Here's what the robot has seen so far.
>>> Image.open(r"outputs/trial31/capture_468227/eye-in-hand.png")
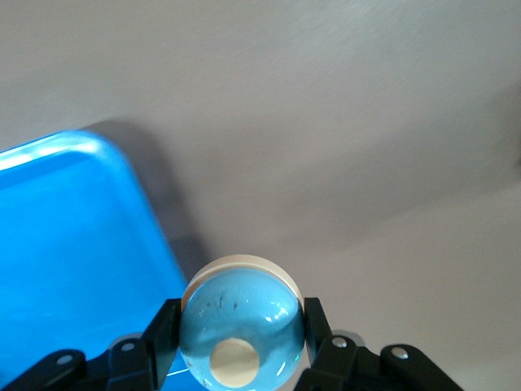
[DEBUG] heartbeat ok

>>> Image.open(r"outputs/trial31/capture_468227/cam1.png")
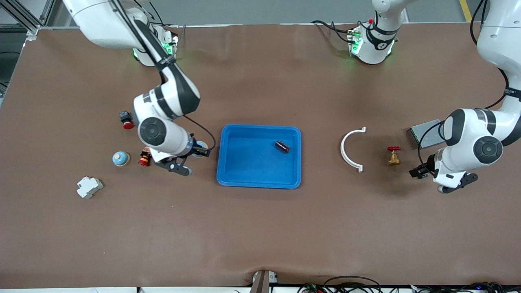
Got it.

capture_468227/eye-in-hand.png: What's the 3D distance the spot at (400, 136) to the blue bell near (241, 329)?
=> 0.190m
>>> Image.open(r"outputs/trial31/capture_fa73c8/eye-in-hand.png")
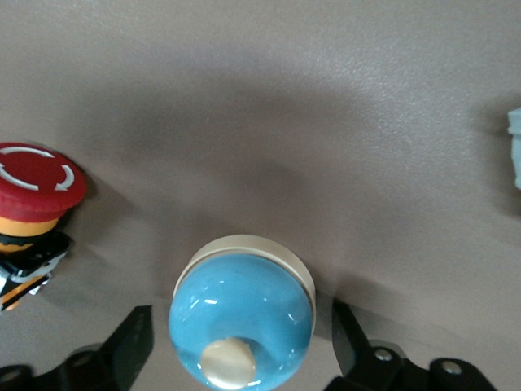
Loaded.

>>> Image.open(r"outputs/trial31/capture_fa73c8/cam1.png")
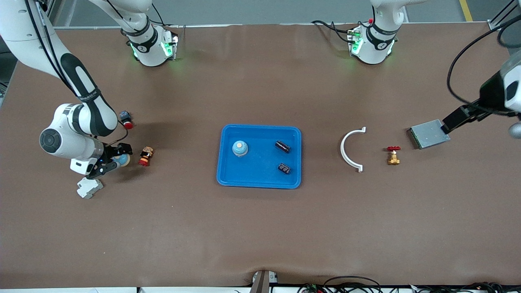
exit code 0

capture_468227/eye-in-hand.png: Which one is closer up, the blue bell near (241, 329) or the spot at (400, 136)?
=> The blue bell near (241, 329)
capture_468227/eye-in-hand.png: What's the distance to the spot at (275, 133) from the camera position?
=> 0.240m
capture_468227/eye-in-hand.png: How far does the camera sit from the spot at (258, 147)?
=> 0.243m
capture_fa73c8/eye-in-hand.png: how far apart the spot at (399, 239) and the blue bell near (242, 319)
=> 0.072m
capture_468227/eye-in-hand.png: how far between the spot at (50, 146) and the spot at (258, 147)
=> 0.142m
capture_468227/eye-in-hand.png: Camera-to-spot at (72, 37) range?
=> 0.216m
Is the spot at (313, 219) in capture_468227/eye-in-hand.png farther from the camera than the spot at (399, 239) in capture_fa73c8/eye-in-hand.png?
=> Yes
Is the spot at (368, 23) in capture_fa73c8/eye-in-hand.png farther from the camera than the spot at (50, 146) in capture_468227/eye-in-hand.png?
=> No
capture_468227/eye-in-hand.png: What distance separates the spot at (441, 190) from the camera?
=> 0.257m
